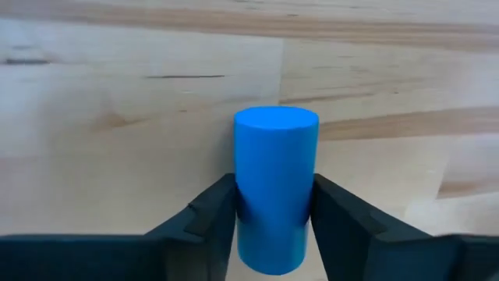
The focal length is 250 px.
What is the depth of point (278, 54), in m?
0.10
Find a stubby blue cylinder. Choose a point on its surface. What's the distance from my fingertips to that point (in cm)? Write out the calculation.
Where the fingertips would meet: pixel (274, 187), depth ≈ 11.0 cm
Stubby blue cylinder: pixel (276, 129), depth ≈ 8.1 cm
Ahead = object depth − fingertip depth = 8.1 − 11.0 = -2.9 cm
Right of the fingertips ≈ -0.2 cm
Down from the fingertips ≈ -2.3 cm
Distance = √(ahead² + right² + down²) = √((-2.9)² + (-0.2)² + (-2.3)²) = 3.7 cm
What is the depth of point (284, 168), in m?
0.09
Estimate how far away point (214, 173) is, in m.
0.11
